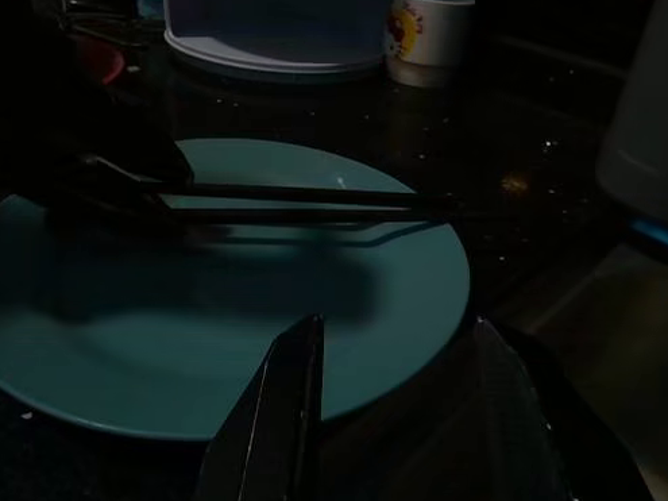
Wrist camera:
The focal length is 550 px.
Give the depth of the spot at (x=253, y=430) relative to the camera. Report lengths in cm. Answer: Approx. 7.6 cm.
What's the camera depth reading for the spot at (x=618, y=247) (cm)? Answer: Approx. 37.1 cm.
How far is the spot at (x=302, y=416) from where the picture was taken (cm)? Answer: Approx. 7.7 cm.
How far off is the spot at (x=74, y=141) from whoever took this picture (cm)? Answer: Approx. 21.4 cm.
